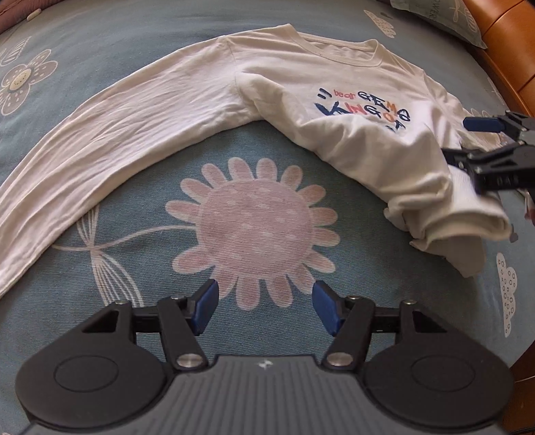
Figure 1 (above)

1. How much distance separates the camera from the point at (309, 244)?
21.4 cm.
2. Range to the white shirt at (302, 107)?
24.5 cm.
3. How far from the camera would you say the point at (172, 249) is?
19.3 cm.
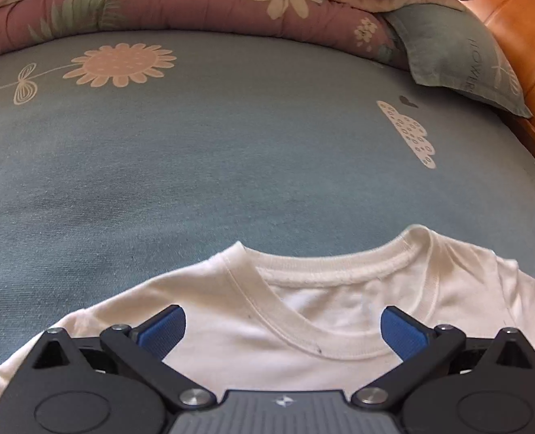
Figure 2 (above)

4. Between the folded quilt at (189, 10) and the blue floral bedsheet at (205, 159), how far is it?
34.1 cm.
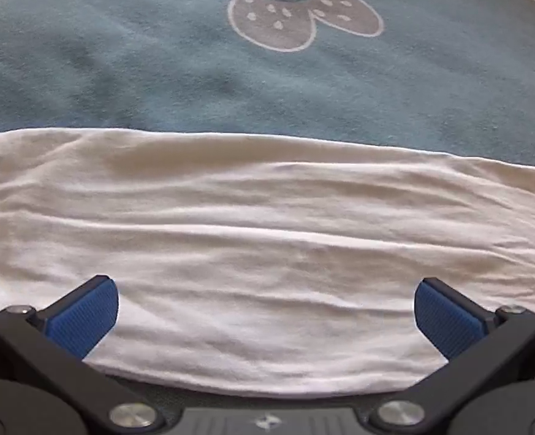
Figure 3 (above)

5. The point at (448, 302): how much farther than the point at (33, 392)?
5.8 cm.
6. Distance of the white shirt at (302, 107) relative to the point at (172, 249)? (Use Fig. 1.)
18.6 cm.
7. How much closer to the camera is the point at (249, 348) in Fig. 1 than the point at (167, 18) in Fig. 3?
9.0 cm.
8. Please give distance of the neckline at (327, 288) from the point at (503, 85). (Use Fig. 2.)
69.3 cm.
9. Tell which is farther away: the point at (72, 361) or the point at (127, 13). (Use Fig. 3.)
The point at (127, 13).
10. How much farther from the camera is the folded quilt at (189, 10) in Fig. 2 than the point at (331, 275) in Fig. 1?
19.1 cm.
